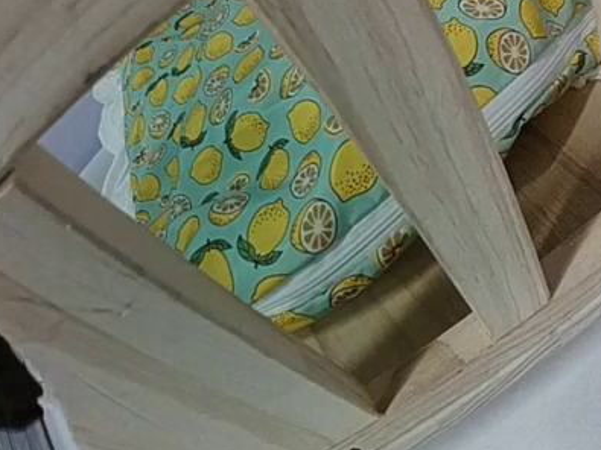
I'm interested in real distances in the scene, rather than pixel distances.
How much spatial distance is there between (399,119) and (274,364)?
0.235ft

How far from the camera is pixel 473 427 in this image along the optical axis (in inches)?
10.58

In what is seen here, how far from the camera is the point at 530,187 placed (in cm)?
22.1

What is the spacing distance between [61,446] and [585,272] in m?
0.48

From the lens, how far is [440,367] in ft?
0.57

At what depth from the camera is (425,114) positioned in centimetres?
9.5

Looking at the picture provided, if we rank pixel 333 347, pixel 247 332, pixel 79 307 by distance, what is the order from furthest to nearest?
pixel 333 347 → pixel 247 332 → pixel 79 307

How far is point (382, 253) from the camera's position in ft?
0.66

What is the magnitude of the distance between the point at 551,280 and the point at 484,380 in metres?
0.05

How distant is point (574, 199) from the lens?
0.676 ft

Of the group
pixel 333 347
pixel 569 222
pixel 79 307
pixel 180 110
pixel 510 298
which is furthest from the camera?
pixel 180 110

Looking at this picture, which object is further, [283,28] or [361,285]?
[361,285]

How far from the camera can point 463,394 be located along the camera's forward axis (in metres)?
0.19

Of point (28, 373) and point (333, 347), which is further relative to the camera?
point (333, 347)

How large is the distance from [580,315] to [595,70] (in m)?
0.13

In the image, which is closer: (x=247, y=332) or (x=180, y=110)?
(x=247, y=332)

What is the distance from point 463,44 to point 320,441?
0.524ft

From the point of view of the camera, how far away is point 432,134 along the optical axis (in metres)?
0.10

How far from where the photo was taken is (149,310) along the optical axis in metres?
0.10

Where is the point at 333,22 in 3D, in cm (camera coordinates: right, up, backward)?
(0.5, 3.2, -7.7)

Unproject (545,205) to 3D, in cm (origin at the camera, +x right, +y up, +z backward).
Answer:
(10.7, 0.8, -21.2)

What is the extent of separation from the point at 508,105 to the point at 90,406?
0.577 feet

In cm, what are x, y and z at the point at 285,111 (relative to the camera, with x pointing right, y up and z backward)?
(-0.7, 5.1, -23.3)
